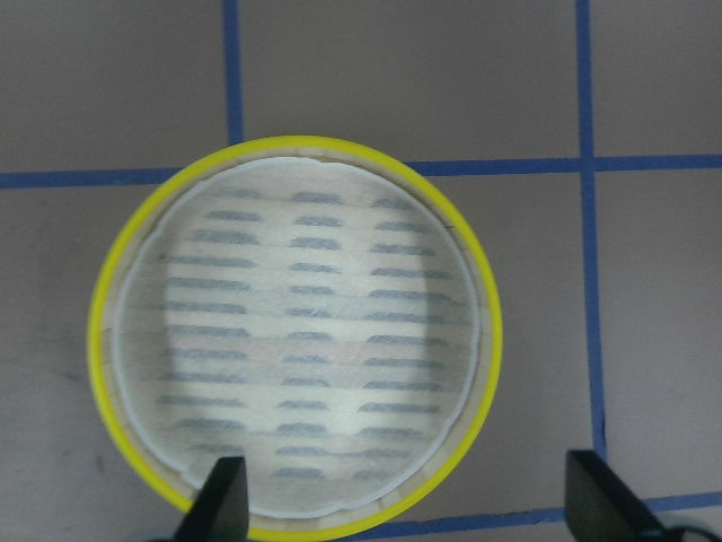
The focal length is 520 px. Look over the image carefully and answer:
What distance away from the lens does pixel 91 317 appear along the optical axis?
294 mm

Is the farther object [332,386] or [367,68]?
[367,68]

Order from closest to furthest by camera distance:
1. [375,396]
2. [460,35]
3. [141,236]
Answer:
[141,236] < [375,396] < [460,35]

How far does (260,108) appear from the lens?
0.335 m

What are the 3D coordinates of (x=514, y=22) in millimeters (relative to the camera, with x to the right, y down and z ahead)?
(98, -164, 349)

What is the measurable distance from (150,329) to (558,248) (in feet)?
0.872

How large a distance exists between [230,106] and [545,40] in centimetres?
21.4

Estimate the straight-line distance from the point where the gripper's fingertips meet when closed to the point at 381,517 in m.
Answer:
0.163

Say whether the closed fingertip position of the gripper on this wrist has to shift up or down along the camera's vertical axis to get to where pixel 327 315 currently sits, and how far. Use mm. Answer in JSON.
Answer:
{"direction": "up", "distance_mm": 31}

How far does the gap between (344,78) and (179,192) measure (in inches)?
5.09

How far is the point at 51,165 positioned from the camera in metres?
0.324

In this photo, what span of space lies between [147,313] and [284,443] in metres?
0.113

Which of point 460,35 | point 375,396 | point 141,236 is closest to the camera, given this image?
point 141,236

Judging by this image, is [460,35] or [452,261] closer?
[452,261]

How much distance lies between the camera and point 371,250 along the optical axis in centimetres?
31.9

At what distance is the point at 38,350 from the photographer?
0.325 m

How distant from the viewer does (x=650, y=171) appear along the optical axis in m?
0.357

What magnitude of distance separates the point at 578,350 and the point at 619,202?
0.343 feet

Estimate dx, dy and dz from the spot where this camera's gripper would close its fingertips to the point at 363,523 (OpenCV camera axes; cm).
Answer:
(-1.3, 8.6, 13.9)

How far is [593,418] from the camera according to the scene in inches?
13.97

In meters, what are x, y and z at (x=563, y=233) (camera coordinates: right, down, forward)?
(0.132, -0.023, 0.352)

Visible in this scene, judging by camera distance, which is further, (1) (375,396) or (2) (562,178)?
(2) (562,178)

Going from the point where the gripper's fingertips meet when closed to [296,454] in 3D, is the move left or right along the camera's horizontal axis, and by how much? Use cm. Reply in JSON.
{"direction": "left", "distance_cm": 5.4}

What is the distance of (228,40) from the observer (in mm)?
333

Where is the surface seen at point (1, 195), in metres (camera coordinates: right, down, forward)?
(-0.228, -0.045, 0.322)

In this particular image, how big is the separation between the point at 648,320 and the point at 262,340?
0.260 m

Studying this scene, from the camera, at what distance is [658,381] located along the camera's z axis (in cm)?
35.8
